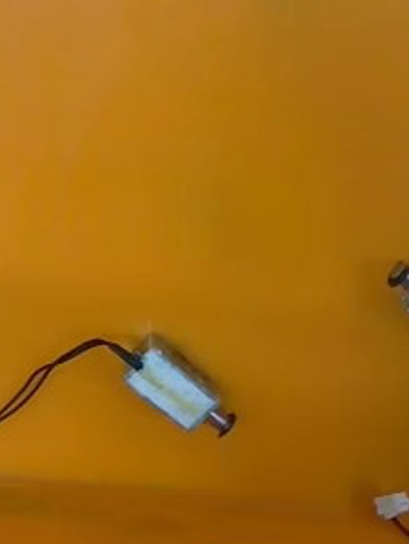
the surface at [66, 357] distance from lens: 17.1 cm
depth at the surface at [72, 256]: 16.3 cm
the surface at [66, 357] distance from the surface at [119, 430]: 2.3 cm
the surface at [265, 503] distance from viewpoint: 18.7 cm
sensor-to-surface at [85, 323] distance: 16.9 cm
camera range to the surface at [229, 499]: 18.6 cm
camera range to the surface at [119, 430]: 17.8 cm
